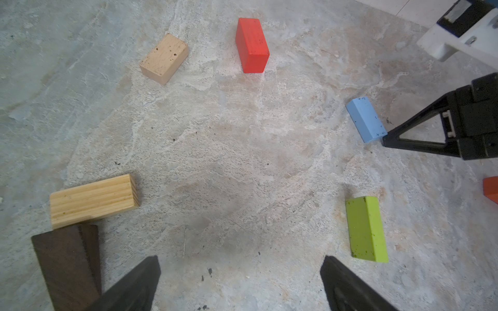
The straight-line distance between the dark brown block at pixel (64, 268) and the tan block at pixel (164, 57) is twenty-one centimetres.
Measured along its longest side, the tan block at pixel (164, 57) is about six centimetres.
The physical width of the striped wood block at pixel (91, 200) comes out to three centimetres.
